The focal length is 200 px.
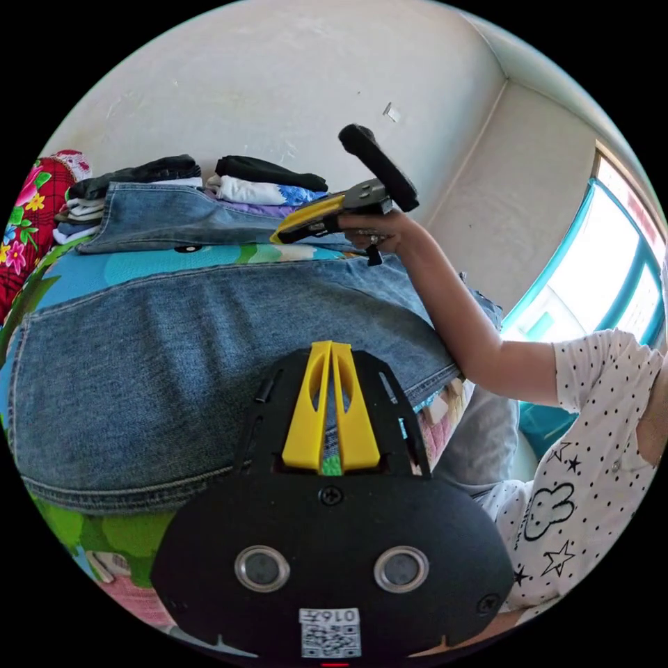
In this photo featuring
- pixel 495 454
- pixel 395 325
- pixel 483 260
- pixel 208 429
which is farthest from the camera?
pixel 483 260

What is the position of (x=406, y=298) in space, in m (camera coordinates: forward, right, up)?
(0.346, 0.129, 0.076)

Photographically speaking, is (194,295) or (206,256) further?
(206,256)

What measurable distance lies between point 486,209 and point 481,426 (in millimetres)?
1772

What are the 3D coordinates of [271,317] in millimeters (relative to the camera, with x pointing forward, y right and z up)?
(196, -67, 23)

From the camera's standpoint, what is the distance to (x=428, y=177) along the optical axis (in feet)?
3.52

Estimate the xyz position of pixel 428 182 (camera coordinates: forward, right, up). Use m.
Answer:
(1.113, 0.711, 1.204)

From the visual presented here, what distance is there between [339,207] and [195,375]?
23.9 cm

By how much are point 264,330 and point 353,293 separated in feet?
0.52

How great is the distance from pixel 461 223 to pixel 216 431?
2007mm

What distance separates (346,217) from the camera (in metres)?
0.22

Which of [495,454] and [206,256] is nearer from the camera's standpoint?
[206,256]

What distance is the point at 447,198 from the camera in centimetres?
132.8

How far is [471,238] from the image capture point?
1.31 metres

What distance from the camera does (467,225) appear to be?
129.5cm

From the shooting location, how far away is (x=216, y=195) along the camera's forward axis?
14.51 inches

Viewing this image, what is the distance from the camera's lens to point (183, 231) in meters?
0.23

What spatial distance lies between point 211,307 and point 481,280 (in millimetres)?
1864

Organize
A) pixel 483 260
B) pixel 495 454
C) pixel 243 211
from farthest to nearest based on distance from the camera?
pixel 483 260 > pixel 243 211 > pixel 495 454

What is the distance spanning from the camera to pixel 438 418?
19.6 centimetres

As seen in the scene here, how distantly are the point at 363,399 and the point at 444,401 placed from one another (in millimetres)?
205

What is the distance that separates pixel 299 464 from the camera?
60mm

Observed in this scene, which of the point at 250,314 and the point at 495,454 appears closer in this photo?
the point at 250,314
